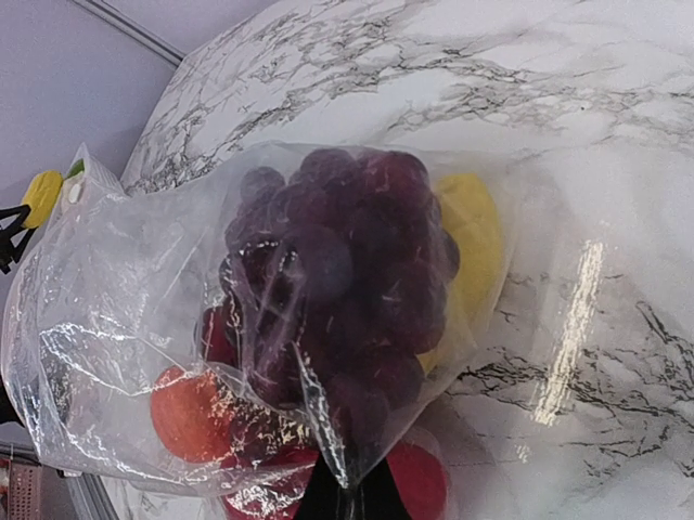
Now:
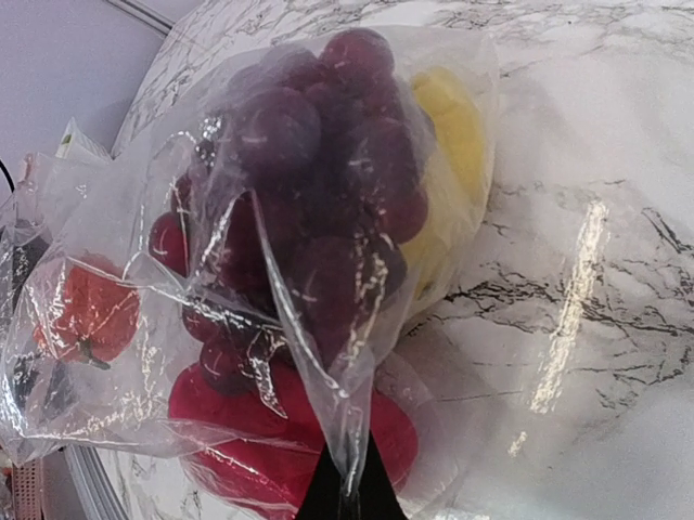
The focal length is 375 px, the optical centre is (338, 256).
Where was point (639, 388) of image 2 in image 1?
[621, 460]
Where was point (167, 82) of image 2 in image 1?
[178, 120]
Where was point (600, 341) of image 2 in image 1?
[590, 420]
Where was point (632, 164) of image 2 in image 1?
[631, 259]
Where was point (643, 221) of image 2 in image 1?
[636, 314]
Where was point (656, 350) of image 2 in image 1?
[638, 428]
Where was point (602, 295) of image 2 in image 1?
[594, 380]
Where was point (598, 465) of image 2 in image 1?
out of view
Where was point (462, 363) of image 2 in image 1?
[468, 434]
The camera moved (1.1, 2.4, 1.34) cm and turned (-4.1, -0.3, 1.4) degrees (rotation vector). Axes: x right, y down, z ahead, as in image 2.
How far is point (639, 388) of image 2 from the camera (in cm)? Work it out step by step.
In image 1: (621, 460)
Lens distortion: too large to triangulate
Depth: about 9.0 cm
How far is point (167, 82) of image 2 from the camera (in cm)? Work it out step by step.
In image 1: (178, 120)
Lens distortion: too large to triangulate
Depth: about 49.9 cm
